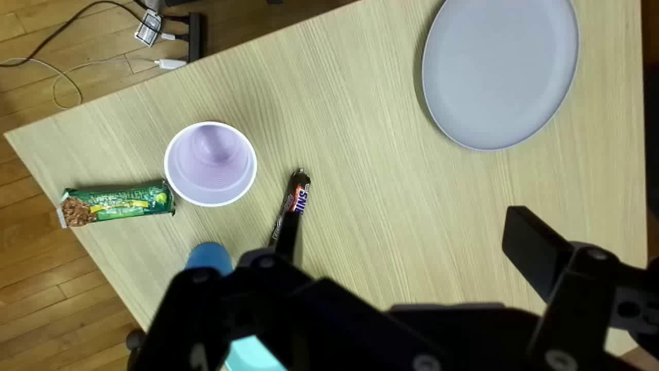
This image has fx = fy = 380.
What's the depth of the chocolate bar at 298,197 in this frame?
Answer: Around 21 inches.
the depth at the point at 4,71?
Answer: Depth: 39 inches.
need distance the point at 15,291 to the chocolate bar at 298,197
Answer: 48 inches or so.
Estimate how far from the lens the point at 637,59 is.
Answer: Somewhere near 24 inches.
For the log: distance between the point at 303,153 and the point at 465,23?
Answer: ~11 inches
